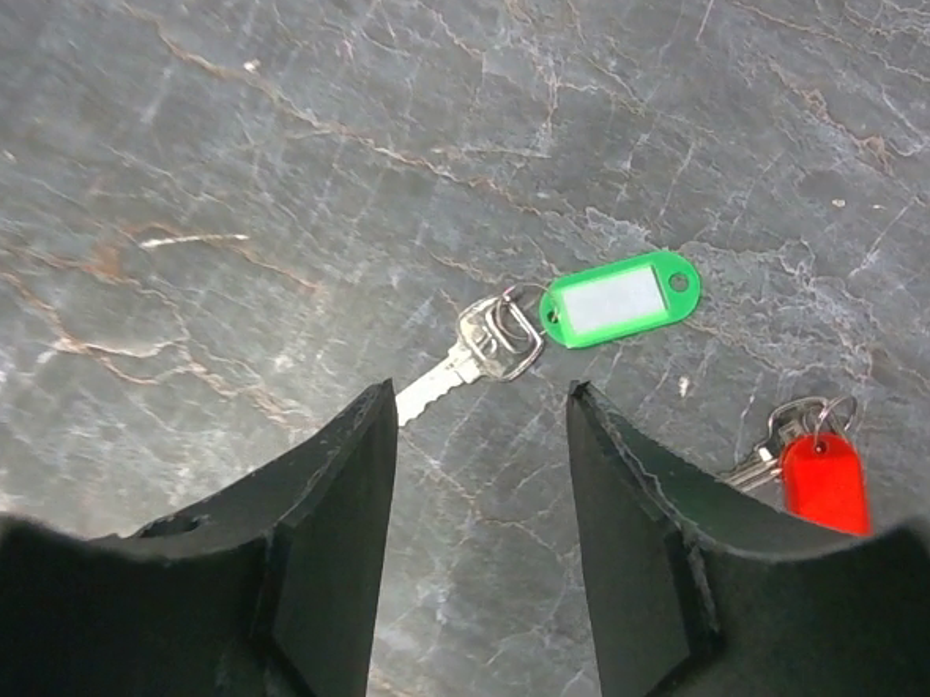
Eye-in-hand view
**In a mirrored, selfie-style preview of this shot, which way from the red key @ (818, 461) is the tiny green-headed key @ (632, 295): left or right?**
right

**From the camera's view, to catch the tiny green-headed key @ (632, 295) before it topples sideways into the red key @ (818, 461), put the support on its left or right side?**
right

